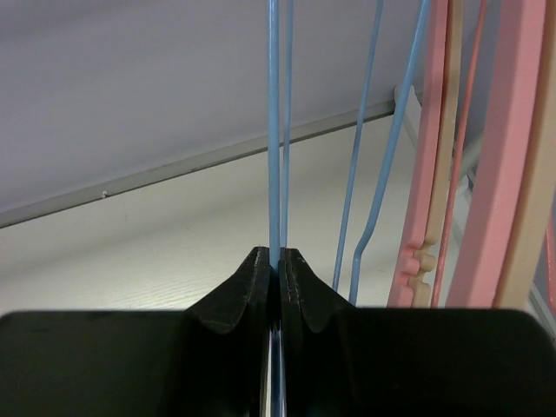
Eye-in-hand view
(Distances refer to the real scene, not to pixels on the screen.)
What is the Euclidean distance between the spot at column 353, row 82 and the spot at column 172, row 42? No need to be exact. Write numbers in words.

Two hundred eighty-six millimetres

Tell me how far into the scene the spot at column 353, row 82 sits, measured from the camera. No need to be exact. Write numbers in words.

Five hundred thirty-six millimetres

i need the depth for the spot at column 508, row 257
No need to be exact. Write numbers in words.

One hundred fifteen millimetres

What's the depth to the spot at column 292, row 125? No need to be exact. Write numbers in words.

Five hundred ninety millimetres

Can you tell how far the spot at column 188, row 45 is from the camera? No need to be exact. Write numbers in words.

Three hundred eighty-six millimetres

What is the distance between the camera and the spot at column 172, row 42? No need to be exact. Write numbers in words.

Three hundred seventy-seven millimetres

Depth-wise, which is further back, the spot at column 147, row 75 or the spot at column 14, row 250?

The spot at column 14, row 250

